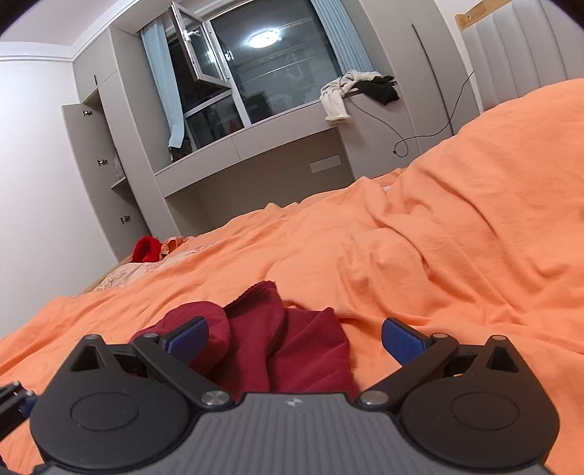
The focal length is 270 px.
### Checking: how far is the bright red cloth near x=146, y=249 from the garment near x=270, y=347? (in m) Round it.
1.33

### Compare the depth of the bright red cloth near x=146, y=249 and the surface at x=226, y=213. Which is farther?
surface at x=226, y=213

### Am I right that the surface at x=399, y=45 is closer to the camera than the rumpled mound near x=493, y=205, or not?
Nope

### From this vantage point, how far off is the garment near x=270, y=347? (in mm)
239

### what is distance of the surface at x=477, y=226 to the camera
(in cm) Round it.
25

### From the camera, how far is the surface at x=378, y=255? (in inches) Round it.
12

